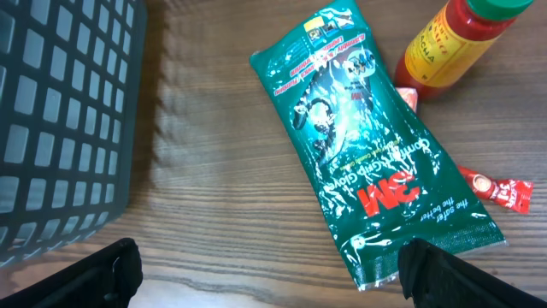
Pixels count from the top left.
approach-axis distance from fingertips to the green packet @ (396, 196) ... 0.156 m
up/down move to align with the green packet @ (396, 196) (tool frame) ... down by 0.084 m
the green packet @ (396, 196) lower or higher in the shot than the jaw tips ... higher
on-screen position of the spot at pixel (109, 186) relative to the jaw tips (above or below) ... above
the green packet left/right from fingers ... right by 0.120 m
